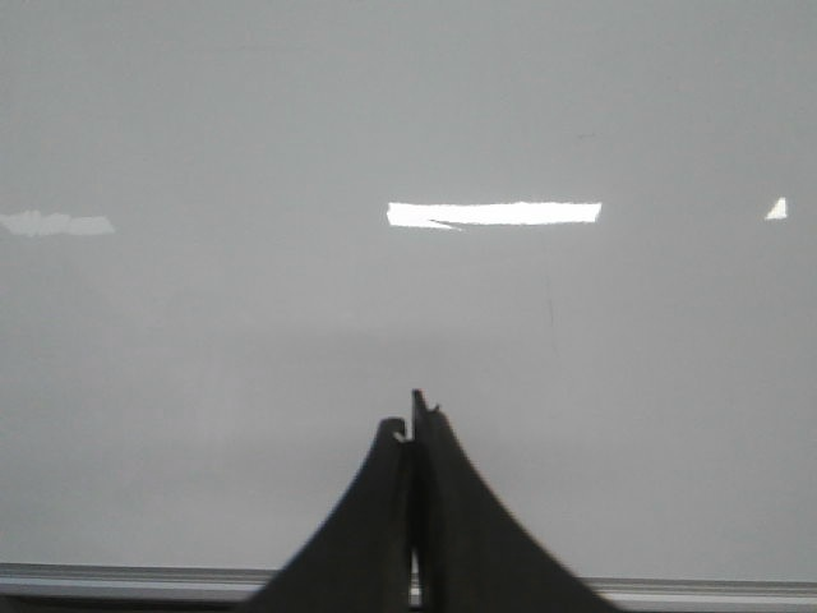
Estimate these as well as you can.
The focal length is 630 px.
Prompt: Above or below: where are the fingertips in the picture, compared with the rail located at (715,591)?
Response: above

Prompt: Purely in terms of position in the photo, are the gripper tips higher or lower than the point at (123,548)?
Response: higher

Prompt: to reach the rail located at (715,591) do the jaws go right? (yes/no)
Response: yes

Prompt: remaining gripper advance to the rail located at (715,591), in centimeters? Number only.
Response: 17.0

